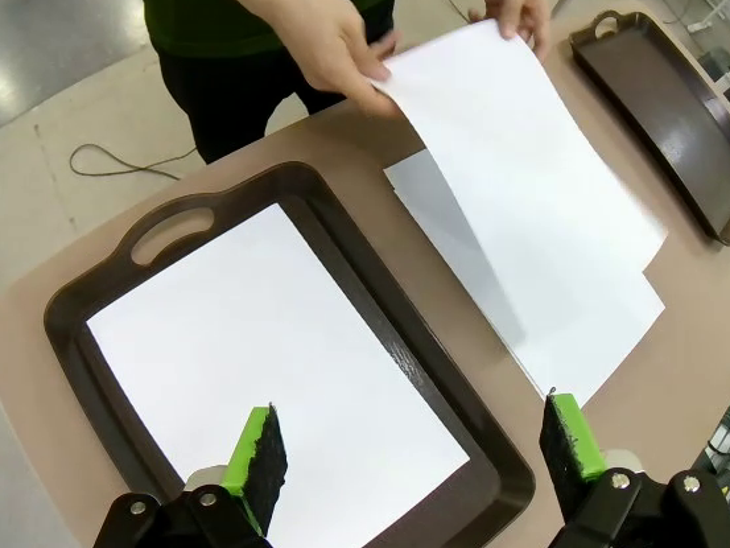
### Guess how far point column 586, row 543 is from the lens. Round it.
3 inches

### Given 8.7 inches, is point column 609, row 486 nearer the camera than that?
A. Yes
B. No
A

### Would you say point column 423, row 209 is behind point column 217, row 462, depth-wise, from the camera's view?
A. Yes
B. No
A

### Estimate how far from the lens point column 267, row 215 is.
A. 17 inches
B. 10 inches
A

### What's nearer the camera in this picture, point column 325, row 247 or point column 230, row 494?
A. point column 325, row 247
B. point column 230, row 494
B

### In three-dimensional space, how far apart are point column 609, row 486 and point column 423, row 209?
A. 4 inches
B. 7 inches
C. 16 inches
C

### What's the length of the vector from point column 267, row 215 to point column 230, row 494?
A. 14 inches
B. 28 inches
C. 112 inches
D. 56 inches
A

